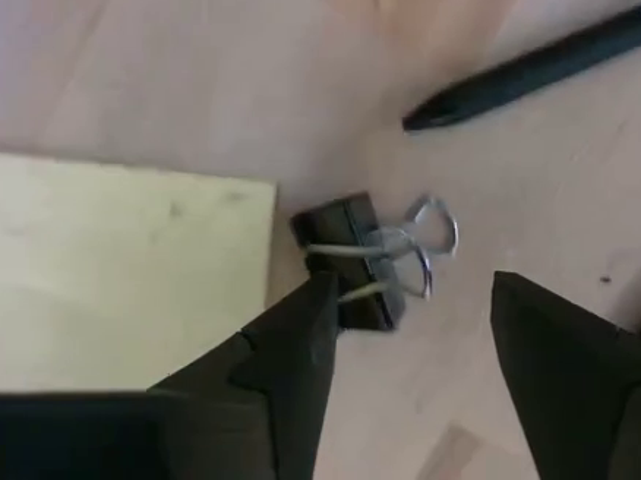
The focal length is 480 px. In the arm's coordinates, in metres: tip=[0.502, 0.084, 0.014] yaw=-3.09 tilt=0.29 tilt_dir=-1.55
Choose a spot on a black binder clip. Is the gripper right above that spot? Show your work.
Black binder clip: at (357, 264)
Spot straight below the gripper: (417, 279)
Offset right in the image ≈ -0.016 m
Offset up in the image ≈ 0.006 m
Image right, in the arm's axes = (cos(yaw), sin(yaw)) = (cos(-3.09), sin(-3.09)) = (-0.999, -0.052)
Image up, in the arm's axes = (-sin(yaw), cos(yaw)) = (0.052, -0.999)
Move = offset right × image right + offset up × image up = -0.016 × (-0.999, -0.052) + 0.006 × (0.052, -0.999) = (0.016, -0.005) m
Target = tip + move = (0.502, 0.084) + (0.016, -0.005) = (0.518, 0.079) m
Distance to move = √(0.016² + (-0.005)²) = 0.017 m
Lined up (within 0.02 m)? 0.017 < 0.02, so yes
